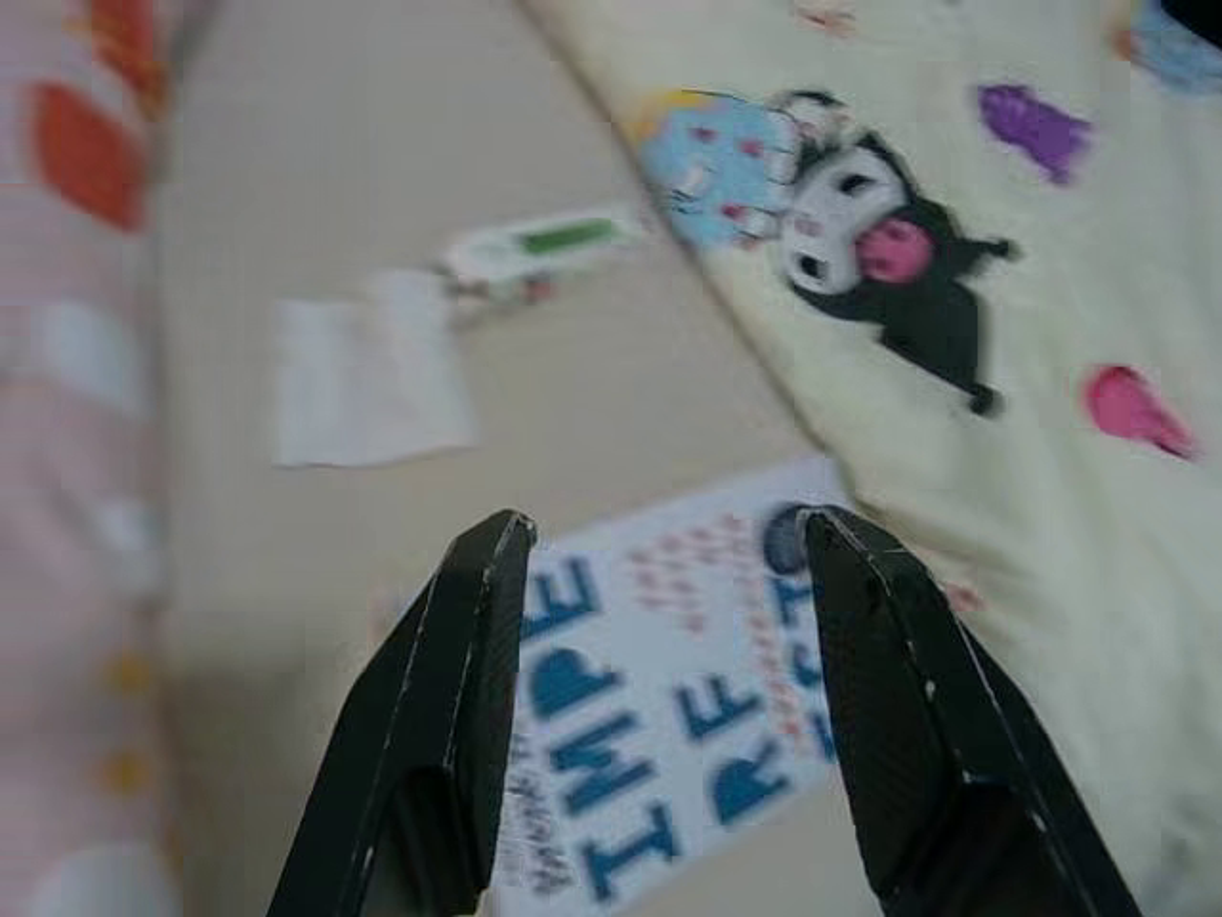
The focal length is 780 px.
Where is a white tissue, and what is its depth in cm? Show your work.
Location: (371, 392)
Edges: (278, 390), (456, 354)
Size in pixels = √((456 - 278)² + (390 - 354)²) = 182 px
True size ≈ 8.7 cm
Depth = focal length × true size / size in pixels = 780 × 8.7 / 182 = 37.3 cm
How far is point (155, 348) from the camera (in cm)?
35.4
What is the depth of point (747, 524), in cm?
35.8
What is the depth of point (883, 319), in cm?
48.4
